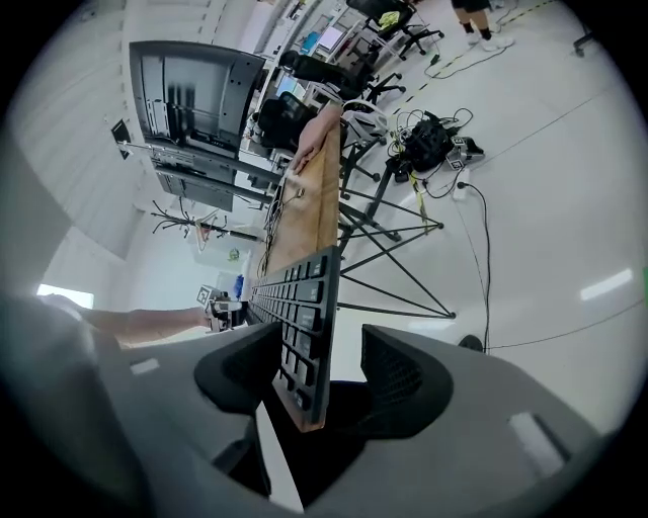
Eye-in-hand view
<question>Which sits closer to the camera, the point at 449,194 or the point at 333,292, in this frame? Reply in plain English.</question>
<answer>The point at 333,292 is closer.</answer>
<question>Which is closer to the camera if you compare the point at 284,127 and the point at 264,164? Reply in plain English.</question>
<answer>The point at 284,127, it seems.</answer>
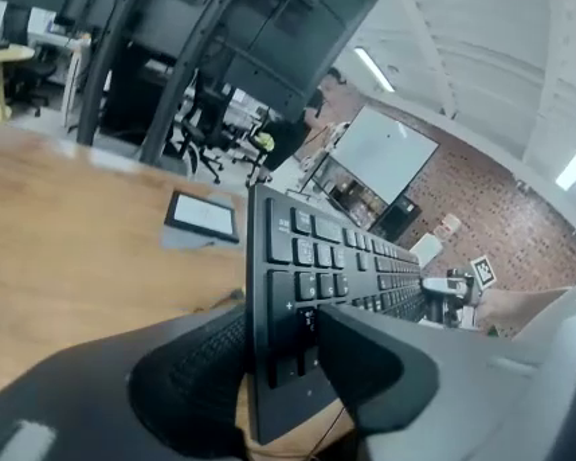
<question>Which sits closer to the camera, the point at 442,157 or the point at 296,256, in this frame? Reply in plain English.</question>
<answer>The point at 296,256 is closer.</answer>
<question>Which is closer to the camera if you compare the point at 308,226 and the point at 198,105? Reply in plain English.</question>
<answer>The point at 308,226, it seems.</answer>
